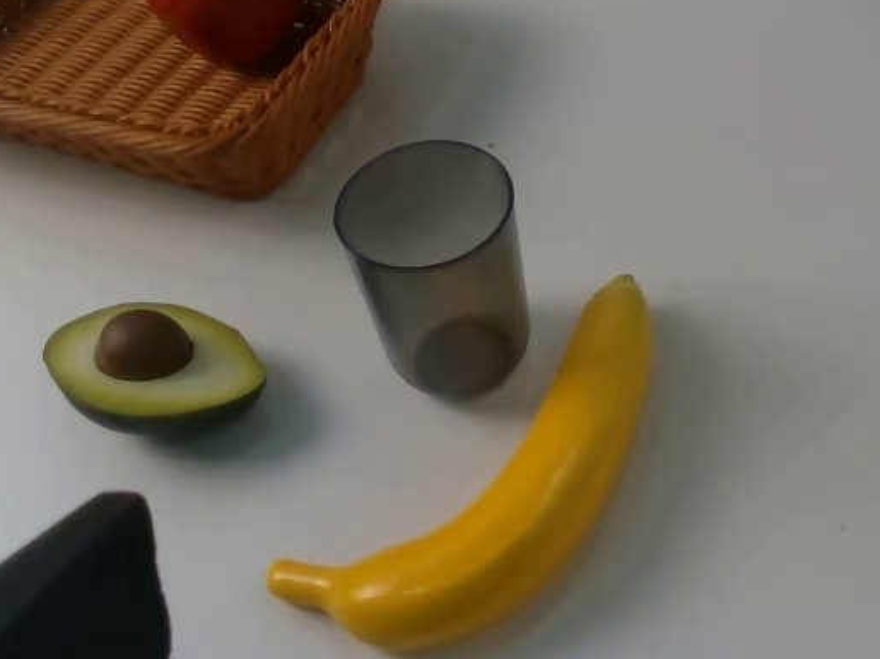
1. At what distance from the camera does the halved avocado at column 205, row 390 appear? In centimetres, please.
40.4 cm
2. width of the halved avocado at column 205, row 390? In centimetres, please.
5.0 cm
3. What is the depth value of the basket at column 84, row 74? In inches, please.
23.6 in
